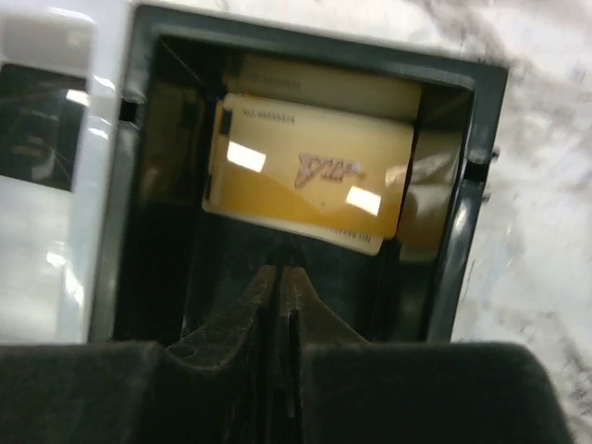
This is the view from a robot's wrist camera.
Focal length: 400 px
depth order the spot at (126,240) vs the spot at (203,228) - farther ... the spot at (203,228)
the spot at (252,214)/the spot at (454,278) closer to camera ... the spot at (454,278)
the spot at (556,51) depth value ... 19.6 centimeters
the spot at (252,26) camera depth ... 12.8 centimeters
